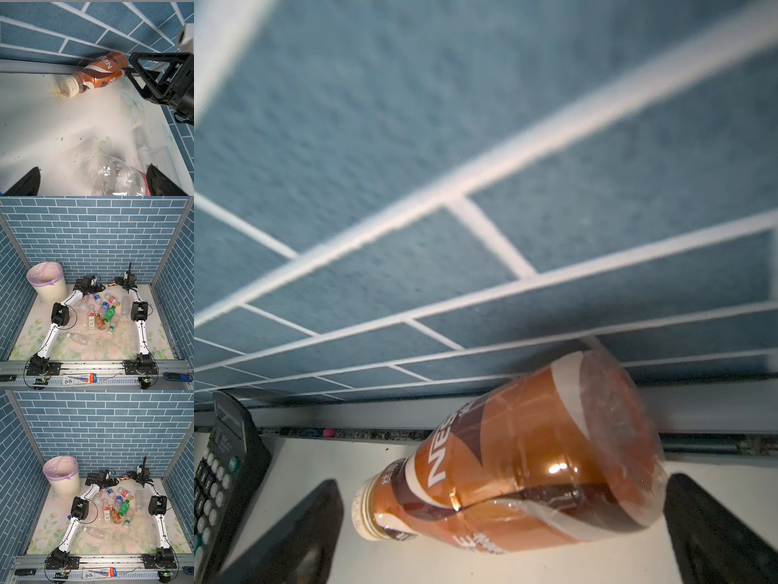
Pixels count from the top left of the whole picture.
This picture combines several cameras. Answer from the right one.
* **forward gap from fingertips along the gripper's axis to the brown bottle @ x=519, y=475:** 1 centimeter
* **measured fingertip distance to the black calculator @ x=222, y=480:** 36 centimeters
